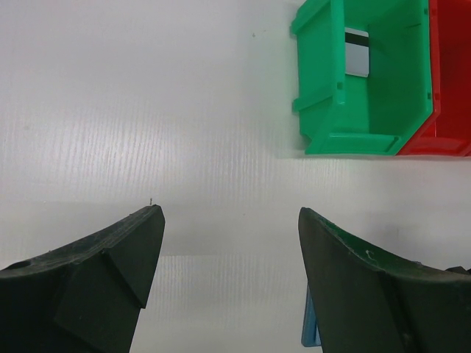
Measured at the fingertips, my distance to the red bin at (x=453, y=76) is 40 centimetres.
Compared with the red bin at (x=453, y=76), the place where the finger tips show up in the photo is lower.
